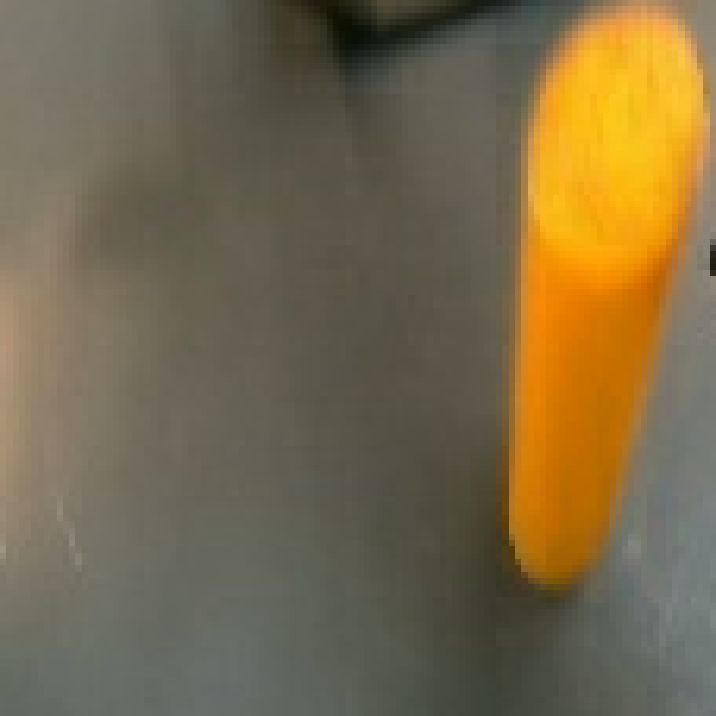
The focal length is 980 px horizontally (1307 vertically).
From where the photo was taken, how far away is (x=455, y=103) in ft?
0.838

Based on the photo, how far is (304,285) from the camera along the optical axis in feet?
0.794

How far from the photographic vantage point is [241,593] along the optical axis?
8.62 inches

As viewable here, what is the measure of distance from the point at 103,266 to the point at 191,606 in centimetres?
7.0

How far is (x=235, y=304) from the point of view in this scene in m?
0.242

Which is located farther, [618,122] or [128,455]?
[128,455]

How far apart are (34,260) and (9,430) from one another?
3.4 centimetres

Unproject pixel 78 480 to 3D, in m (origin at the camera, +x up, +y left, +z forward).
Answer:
(-0.020, 0.062, 0.232)

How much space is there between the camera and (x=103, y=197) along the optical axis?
0.258 m

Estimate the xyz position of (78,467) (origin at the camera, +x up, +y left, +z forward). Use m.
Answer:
(-0.018, 0.062, 0.233)

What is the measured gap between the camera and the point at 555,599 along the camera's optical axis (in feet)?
0.687

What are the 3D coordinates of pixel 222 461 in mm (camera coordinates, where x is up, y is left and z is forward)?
(-17, 30, 229)

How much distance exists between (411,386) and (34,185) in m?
0.108

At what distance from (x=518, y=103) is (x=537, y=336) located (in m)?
0.122

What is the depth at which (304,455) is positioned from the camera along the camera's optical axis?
22.7cm

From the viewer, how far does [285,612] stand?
0.216m

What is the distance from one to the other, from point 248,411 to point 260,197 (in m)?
0.044

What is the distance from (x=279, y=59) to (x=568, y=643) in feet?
0.453

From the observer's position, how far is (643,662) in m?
0.203

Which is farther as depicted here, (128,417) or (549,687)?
(128,417)

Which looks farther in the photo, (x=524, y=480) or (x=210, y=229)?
(x=210, y=229)

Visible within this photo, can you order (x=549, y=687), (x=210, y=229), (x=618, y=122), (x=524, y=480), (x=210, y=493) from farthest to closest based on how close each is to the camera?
(x=210, y=229) > (x=210, y=493) > (x=549, y=687) > (x=524, y=480) > (x=618, y=122)

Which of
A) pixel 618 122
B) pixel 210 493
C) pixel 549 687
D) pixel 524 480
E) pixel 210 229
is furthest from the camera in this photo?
pixel 210 229
